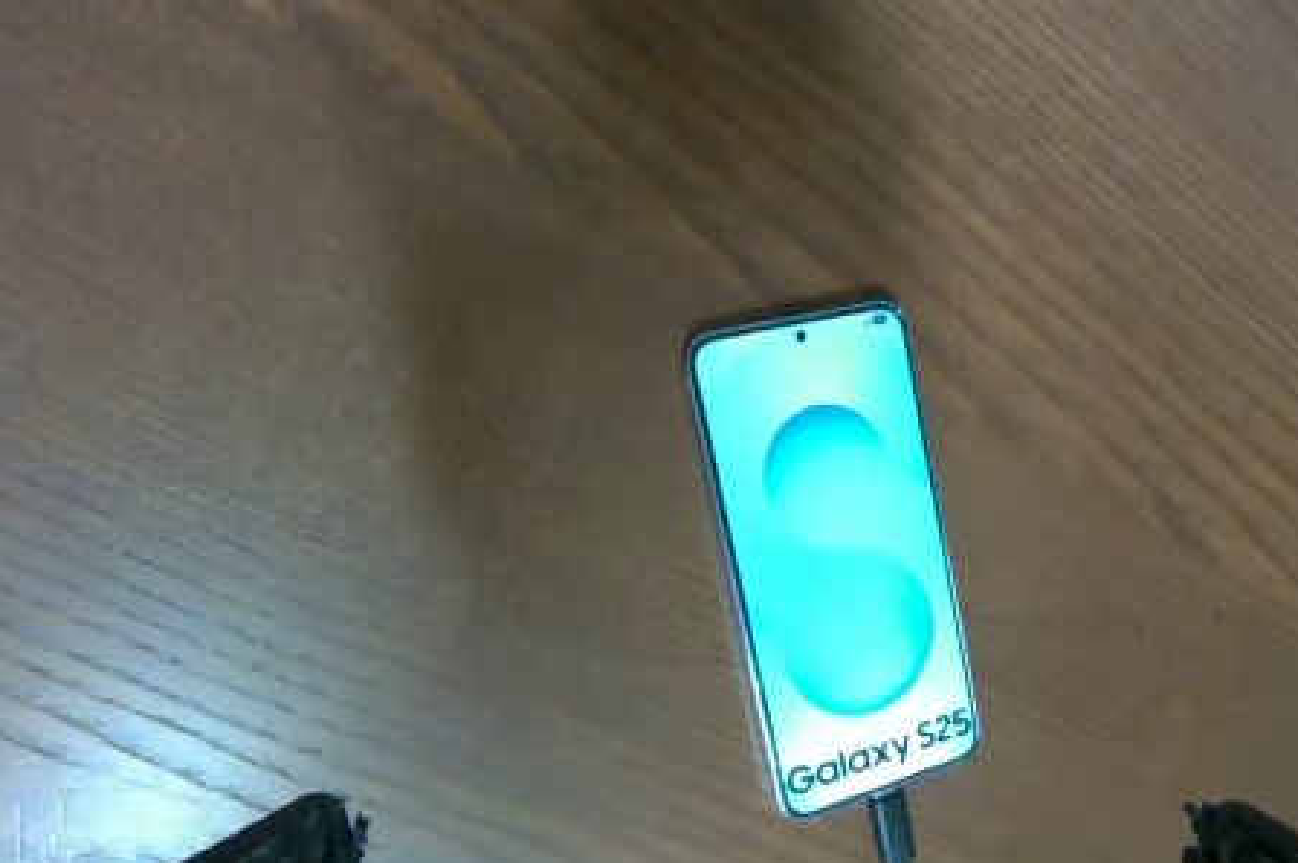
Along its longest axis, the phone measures 5.7 in.
